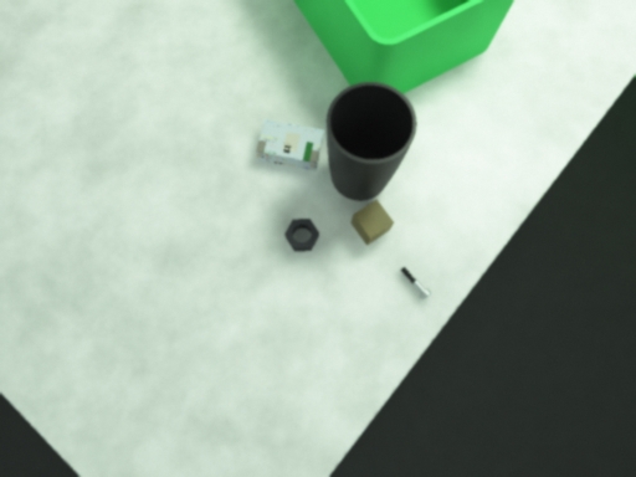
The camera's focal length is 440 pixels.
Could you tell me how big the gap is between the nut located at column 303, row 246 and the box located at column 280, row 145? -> 6.3 centimetres
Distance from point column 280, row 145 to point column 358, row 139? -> 8.8 centimetres
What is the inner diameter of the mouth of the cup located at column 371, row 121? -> 7.4 centimetres
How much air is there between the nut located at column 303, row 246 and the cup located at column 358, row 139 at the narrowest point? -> 4.7 centimetres
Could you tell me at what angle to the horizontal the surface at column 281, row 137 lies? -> 0°
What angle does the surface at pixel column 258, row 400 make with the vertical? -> 90°
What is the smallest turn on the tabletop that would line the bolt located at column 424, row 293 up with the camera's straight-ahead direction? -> 40°
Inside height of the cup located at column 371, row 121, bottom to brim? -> 11.4 centimetres
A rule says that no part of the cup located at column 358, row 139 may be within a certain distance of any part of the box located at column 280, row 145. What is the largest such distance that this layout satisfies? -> 1.3 centimetres
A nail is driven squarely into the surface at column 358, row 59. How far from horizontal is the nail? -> 0°
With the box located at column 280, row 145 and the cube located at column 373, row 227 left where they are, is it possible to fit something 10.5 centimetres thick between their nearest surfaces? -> no
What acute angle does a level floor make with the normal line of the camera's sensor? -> 75°
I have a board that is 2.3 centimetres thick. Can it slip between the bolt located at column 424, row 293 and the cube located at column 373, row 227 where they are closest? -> yes
